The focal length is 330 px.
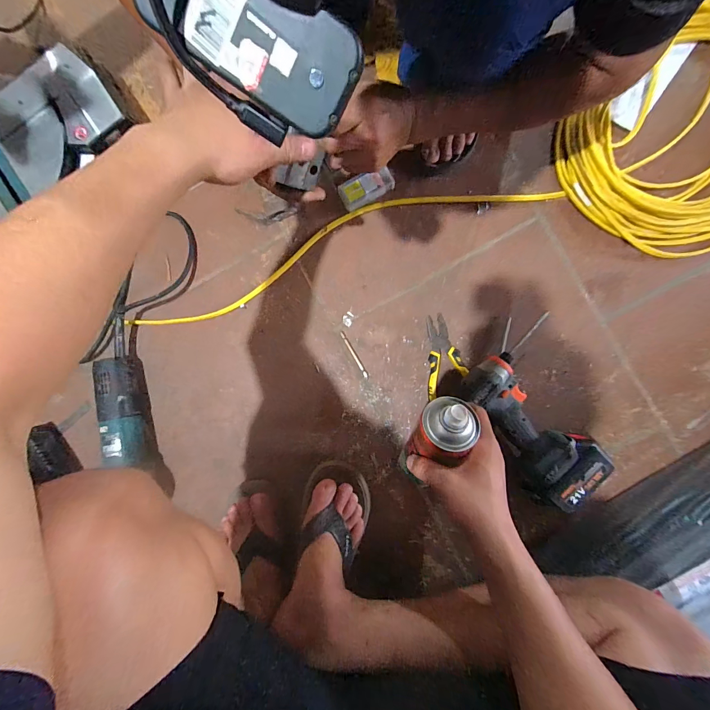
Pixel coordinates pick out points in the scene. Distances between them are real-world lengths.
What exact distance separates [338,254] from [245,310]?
19.7 cm

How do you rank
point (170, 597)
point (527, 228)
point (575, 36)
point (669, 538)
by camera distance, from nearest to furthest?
1. point (170, 597)
2. point (575, 36)
3. point (669, 538)
4. point (527, 228)

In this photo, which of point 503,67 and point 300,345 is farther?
point 300,345

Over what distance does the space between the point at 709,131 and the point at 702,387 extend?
423mm

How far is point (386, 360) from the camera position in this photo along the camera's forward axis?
1.948ft

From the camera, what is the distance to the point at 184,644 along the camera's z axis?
0.234 metres

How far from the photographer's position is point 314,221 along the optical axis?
1.977 feet

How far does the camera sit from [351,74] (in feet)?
0.529

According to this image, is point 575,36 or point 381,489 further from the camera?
point 381,489

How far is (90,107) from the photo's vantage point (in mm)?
582

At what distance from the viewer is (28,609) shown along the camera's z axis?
0.164 m

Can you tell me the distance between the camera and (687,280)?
54.3 centimetres

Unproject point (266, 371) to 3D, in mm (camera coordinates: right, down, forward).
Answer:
(-163, 29, 611)

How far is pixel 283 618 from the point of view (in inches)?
17.74

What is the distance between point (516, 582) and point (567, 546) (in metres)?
0.277

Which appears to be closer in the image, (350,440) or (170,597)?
(170,597)

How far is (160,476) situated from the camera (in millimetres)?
606

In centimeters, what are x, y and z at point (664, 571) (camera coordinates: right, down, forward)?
(41.4, 29.0, 44.5)

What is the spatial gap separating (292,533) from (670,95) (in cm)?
97.6

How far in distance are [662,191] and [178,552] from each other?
84.2 cm

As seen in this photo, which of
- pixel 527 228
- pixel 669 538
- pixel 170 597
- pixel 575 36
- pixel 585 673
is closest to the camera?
pixel 170 597

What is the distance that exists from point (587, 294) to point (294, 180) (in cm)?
50.5

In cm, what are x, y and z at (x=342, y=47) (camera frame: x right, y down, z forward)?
(-0.6, -14.4, 15.5)
